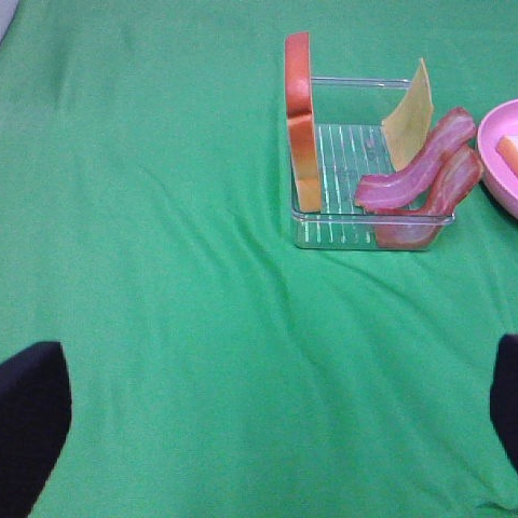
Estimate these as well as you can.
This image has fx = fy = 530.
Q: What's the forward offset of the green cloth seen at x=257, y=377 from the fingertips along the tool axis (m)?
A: 0.221 m
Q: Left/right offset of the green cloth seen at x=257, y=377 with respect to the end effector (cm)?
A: 1.4 cm left
